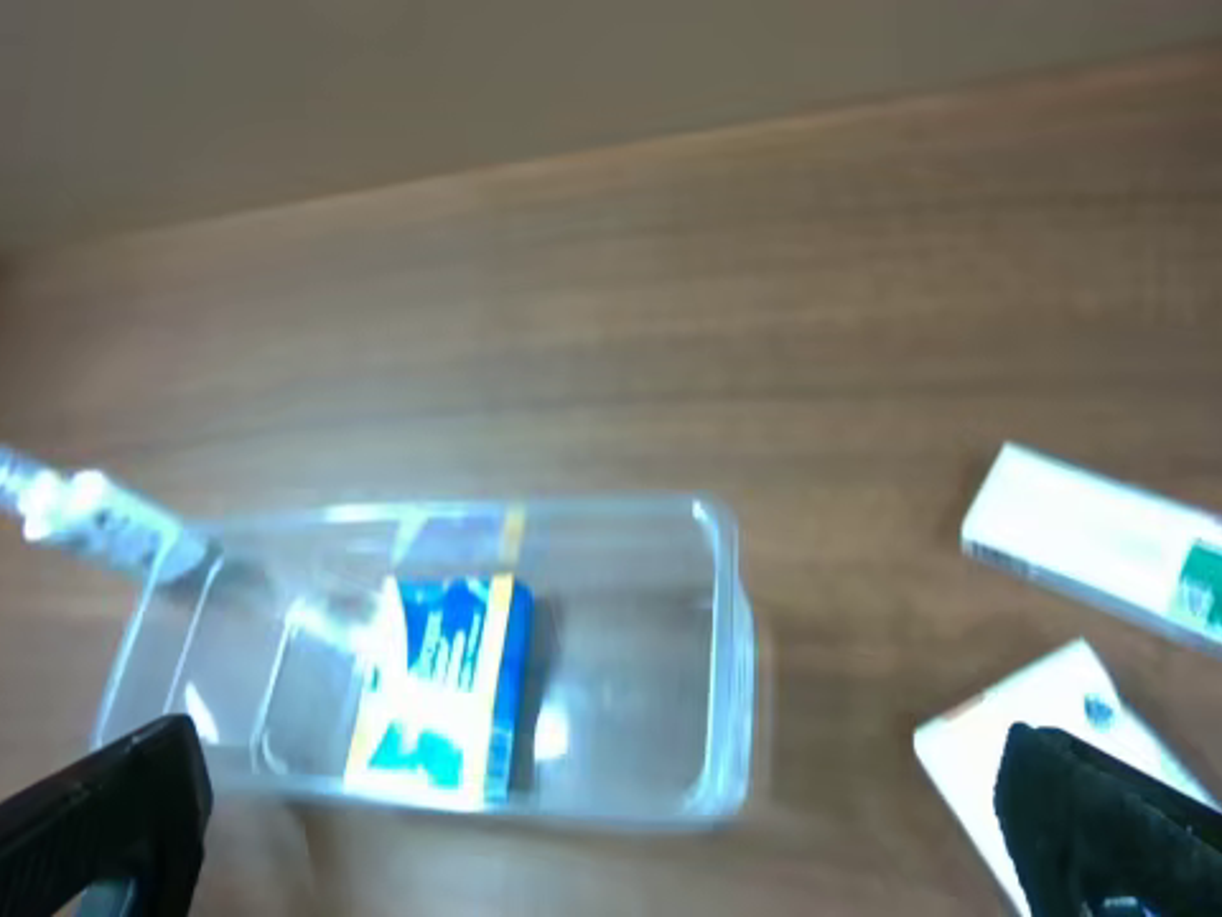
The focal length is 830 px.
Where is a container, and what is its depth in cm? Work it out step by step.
Position in the image: (635, 689)
Opposite edges: (417, 805), (440, 506)
Apparent size = √((440 − 417)² + (805 − 506)²) = 300 px
Actual size ≈ 14.5 cm
Depth = focal length × actual size ÷ apparent size = 830 × 14.5 ÷ 300 = 40.1 cm
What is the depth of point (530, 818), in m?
0.41
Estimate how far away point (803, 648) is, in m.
0.40
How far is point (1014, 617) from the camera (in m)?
0.38
